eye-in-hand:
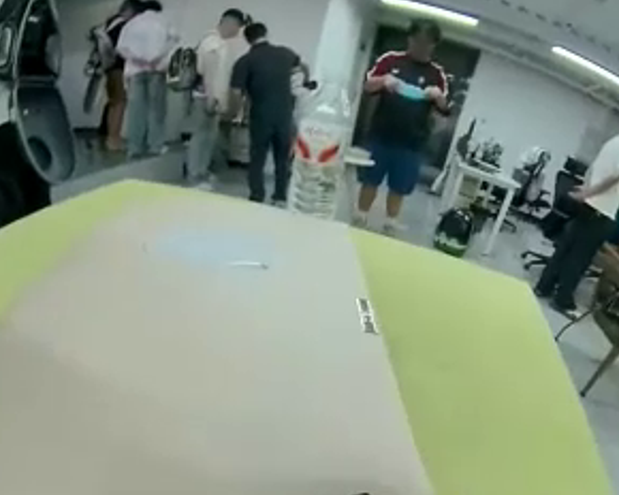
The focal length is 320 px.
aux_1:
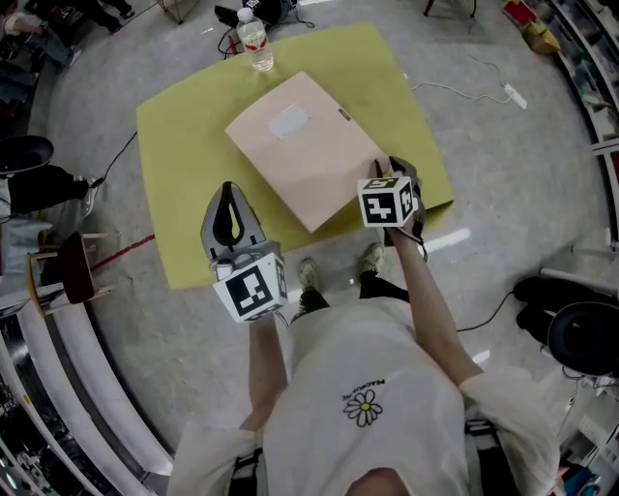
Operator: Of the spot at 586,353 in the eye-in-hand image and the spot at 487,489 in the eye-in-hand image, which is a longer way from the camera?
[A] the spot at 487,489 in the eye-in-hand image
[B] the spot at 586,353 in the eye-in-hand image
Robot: [B]
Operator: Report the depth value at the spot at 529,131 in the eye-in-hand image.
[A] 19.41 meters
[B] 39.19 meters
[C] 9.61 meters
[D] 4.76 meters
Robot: [D]
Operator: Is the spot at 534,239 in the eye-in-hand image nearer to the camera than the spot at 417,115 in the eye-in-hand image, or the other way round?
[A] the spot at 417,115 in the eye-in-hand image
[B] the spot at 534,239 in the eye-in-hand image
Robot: [A]
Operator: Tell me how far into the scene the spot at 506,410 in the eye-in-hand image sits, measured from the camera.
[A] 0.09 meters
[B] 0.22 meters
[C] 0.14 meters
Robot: [B]
